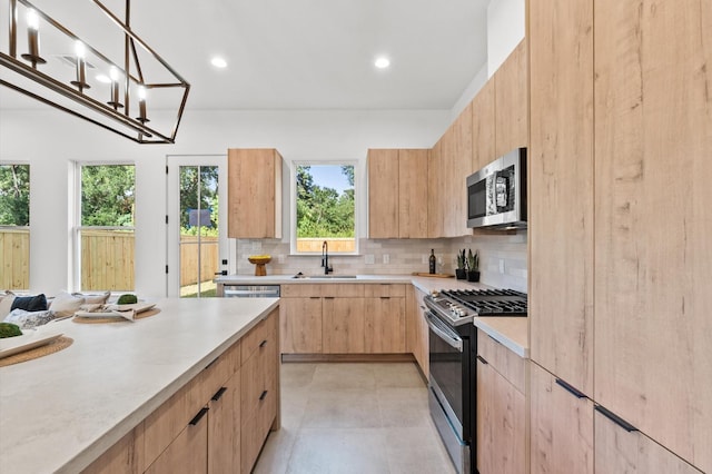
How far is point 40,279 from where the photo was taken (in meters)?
4.22

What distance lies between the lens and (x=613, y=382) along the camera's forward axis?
89 cm

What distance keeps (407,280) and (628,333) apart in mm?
2775

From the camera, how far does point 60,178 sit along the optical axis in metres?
4.25

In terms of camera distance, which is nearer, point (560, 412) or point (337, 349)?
point (560, 412)

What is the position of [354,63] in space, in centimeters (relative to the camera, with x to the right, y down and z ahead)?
(-2, -163, 320)

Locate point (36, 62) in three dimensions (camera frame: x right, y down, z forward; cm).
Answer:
(-116, -63, 123)

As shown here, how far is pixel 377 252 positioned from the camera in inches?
168

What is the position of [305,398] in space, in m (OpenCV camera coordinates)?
(-0.42, 1.35, 2.83)

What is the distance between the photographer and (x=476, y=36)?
2791 millimetres

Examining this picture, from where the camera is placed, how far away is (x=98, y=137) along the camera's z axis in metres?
4.27

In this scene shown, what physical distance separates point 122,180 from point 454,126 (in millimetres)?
4089

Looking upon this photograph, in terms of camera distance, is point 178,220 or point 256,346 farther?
point 178,220

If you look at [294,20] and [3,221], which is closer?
[294,20]

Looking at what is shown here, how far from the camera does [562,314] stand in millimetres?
1113

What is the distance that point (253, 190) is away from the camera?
3.88 metres

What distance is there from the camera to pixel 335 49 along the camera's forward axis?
2951mm

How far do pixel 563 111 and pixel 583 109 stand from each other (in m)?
0.11

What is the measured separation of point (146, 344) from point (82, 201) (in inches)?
163

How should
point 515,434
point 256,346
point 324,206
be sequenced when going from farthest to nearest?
point 324,206 → point 256,346 → point 515,434

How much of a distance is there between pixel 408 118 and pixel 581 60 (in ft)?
11.1

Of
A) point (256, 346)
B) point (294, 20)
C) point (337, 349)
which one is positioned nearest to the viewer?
point (256, 346)

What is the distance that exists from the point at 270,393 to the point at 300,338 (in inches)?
57.9
